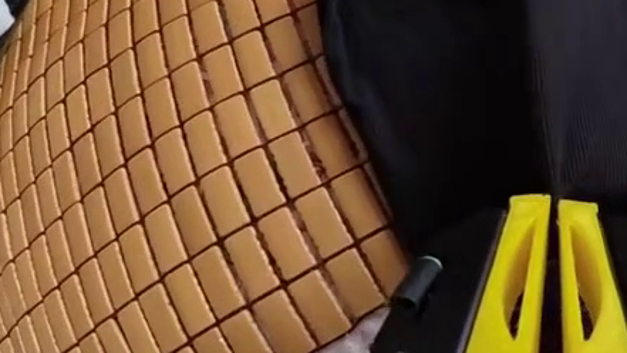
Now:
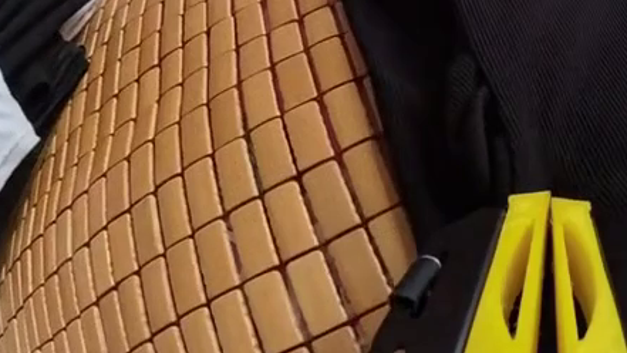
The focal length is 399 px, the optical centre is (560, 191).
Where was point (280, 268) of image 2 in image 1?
[245, 95]
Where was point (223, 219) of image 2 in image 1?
[196, 64]
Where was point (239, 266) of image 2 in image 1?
[210, 97]
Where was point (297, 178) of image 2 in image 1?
[260, 31]
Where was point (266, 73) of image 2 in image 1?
out of view
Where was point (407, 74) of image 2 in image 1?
out of view
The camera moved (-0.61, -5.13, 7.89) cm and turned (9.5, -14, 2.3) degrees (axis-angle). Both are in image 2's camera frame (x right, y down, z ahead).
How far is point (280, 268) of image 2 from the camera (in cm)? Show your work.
In image 1: (245, 95)
Lens distortion: too large to triangulate
Estimated depth ~ 16.1 cm
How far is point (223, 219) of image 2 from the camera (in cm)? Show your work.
In image 1: (196, 64)
Lens distortion: too large to triangulate
Estimated depth ~ 16.4 cm
